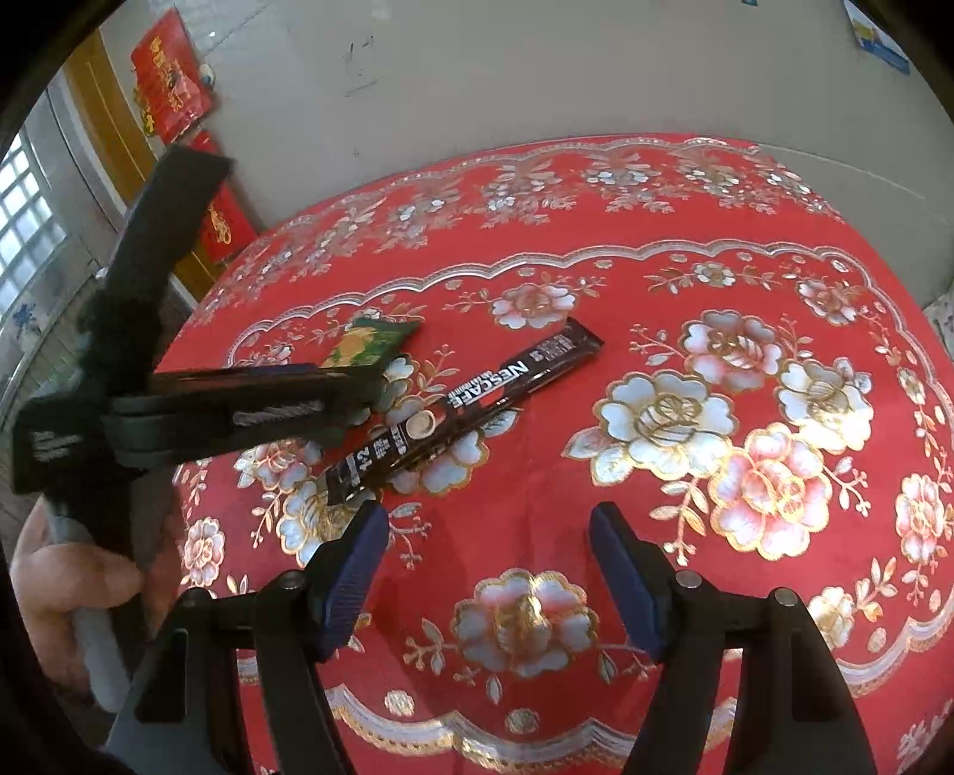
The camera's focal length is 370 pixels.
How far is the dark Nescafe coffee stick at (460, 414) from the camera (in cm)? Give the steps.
True size ≈ 2.0 cm
Edges: (448, 394), (470, 430)
Apparent size = √((470 − 448)² + (430 − 394)²) = 42 px
Depth = focal length × true size ÷ apparent size = 370 × 2.0 ÷ 42 = 17.6 cm
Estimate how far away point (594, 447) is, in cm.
14.7
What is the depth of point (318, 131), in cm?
39.2
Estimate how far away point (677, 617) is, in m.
0.064
